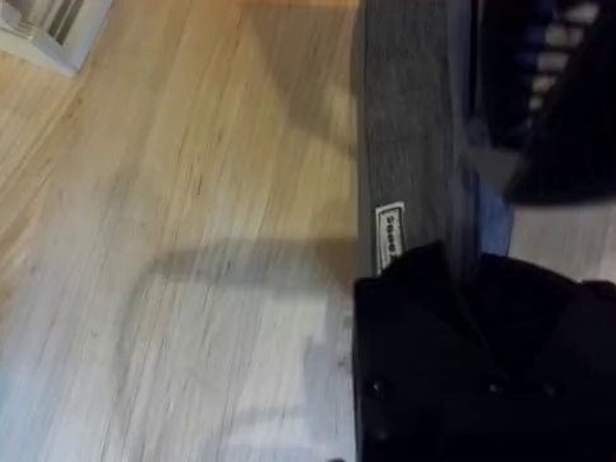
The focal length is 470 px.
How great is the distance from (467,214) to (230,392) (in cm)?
16.5

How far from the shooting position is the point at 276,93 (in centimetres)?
28.4

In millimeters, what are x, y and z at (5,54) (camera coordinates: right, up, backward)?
(-180, 105, -295)

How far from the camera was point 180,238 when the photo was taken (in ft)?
0.90

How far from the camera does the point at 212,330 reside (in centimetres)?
26.8

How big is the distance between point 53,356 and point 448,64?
0.837 feet

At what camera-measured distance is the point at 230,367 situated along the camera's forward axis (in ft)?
0.87

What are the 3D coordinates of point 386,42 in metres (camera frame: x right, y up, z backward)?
(0.036, 0.086, -0.214)

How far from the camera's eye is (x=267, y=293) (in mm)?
269

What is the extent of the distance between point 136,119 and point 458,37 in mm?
192

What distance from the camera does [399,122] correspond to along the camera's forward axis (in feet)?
0.69

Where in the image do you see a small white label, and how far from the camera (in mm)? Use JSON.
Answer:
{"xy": [388, 238], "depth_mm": 215}

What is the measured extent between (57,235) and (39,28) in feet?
0.36

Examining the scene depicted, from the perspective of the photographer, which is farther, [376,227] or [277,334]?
[277,334]

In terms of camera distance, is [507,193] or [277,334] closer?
[507,193]

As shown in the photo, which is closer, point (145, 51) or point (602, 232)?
point (602, 232)

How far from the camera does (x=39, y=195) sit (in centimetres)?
28.3

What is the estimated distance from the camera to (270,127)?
28.2cm
